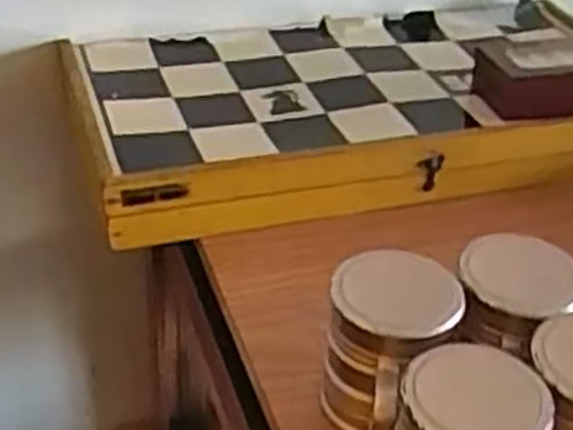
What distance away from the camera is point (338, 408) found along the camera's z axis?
21.69 inches

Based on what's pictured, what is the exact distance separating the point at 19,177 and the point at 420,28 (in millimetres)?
412

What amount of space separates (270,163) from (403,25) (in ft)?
0.97

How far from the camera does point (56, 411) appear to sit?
3.510ft

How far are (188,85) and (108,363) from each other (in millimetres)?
388

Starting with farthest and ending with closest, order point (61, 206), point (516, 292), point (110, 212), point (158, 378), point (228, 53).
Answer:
1. point (158, 378)
2. point (61, 206)
3. point (228, 53)
4. point (110, 212)
5. point (516, 292)

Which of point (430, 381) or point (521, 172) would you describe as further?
point (521, 172)

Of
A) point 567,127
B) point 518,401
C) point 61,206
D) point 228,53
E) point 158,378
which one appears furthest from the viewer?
point 158,378

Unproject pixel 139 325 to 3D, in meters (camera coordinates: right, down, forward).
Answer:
(-0.161, 0.121, 1.031)

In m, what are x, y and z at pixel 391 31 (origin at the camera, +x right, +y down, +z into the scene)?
(0.101, -0.177, 0.901)

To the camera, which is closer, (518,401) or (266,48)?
(518,401)

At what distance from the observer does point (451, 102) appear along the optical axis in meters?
0.78

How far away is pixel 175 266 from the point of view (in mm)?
984

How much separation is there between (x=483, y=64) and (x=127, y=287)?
444 millimetres

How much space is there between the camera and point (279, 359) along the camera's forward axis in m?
0.59

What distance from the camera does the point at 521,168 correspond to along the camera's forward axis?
0.75 meters

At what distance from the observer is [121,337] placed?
40.82 inches

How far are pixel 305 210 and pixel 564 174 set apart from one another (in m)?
0.22

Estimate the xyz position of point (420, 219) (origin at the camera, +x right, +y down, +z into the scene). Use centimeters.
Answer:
(10.5, 0.3, 73.0)

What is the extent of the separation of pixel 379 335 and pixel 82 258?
54.4 cm

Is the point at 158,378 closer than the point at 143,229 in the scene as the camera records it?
No

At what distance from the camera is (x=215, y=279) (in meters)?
0.65
